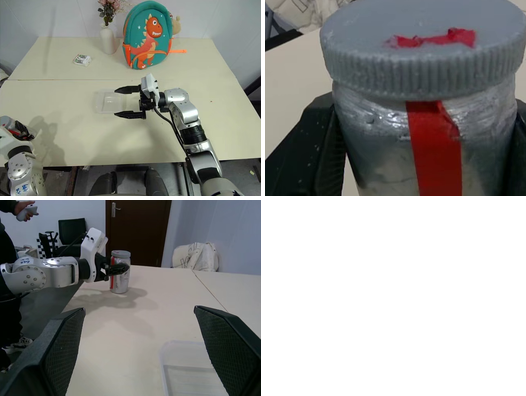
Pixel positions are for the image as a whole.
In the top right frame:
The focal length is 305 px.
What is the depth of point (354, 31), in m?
0.067
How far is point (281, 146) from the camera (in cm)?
6.7
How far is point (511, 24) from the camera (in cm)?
6.5
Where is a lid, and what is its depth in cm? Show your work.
Position in the image: (425, 41)
Opposite edges: (321, 43), (524, 43)
Size in the image = 524 − 321 = 203 px
True size ≈ 4.2 cm
Depth = focal length × true size ÷ size in the image = 305 × 4.2 ÷ 203 = 6.3 cm
